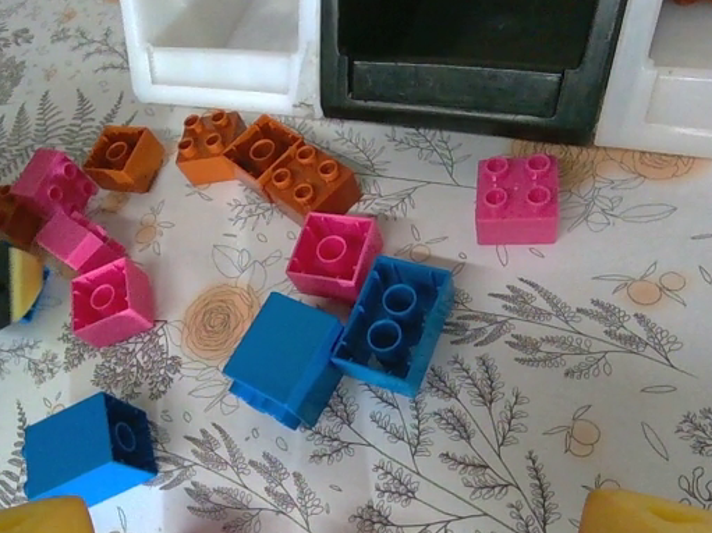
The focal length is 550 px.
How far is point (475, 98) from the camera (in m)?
0.23
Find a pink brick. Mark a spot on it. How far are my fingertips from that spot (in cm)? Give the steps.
Where the fingertips would meet: pixel (337, 521), depth ~ 9.3 cm
Pink brick: pixel (516, 202), depth ~ 21.7 cm
Forward = object depth - fingertip depth = 21.7 - 9.3 = 12.4 cm
Right of the fingertips ~ 7.3 cm
Down from the fingertips ~ -8.0 cm
Straight-line distance = sqrt(forward**2 + right**2 + down**2) = sqrt(12.4**2 + 7.3**2 + (-8.0)**2) = 16.5 cm
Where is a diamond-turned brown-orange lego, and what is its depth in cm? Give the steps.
Position in the image: (126, 157)
Edges: (110, 189), (142, 128)
Size in the image = sqrt((142 - 110)**2 + (189 - 128)**2) = 69 px
Physical size ~ 3.9 cm
Distance from the camera = focal length * physical size / size in the image = 550 * 3.9 / 69 = 31.1 cm
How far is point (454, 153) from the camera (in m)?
0.26
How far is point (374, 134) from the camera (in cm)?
28.0
